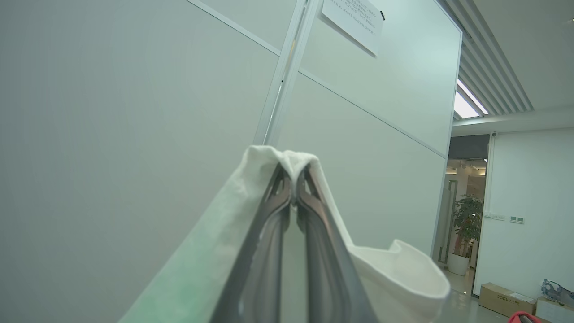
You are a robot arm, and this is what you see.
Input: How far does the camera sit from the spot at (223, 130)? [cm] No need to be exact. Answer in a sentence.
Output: The z-distance from the camera to the spot at (223, 130) is 55 centimetres.
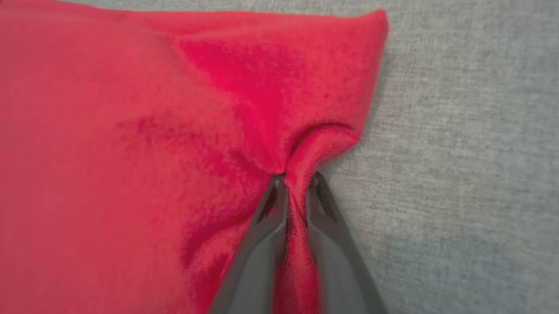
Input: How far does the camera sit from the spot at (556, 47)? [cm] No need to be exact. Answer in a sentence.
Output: The z-distance from the camera to the spot at (556, 47) is 8 centimetres.
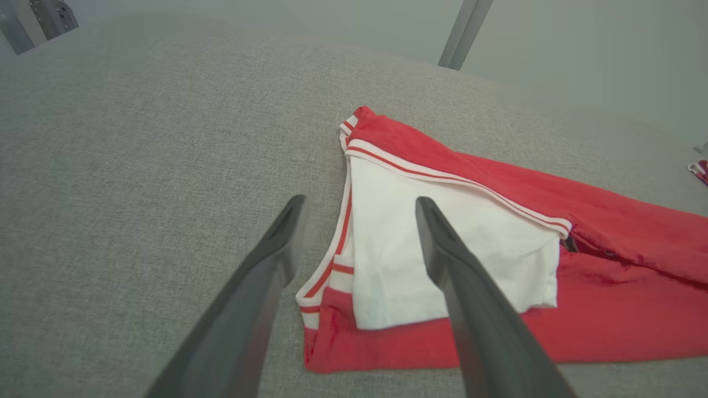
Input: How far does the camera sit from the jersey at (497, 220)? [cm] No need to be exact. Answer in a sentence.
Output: The z-distance from the camera to the jersey at (497, 220) is 18 centimetres.
